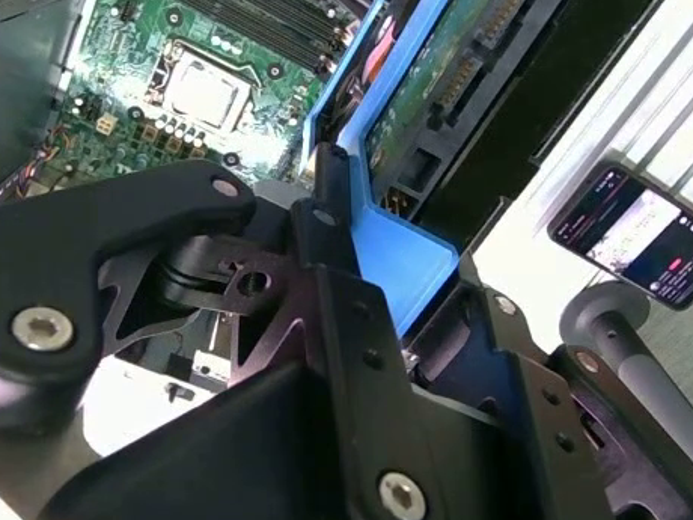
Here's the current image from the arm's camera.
### Please identify which of point [211, 517] and the bracket seen at [401, 260] is nearest the camera.
Point [211, 517]

### Please identify which of point [461, 421] and point [369, 250] is nearest the camera.
Point [461, 421]

### Please identify which of point [243, 364] and point [94, 222] is nearest the camera.
Point [94, 222]

### Please identify which of point [256, 293] and point [353, 320] is nearest the camera.
Point [353, 320]

### How far would I have to move to get from point [461, 421] to the bracket seen at [401, 260] in a straight line?
4.7 centimeters

### Let me check the distance from point [94, 222] to point [353, 320].
4.0 centimeters

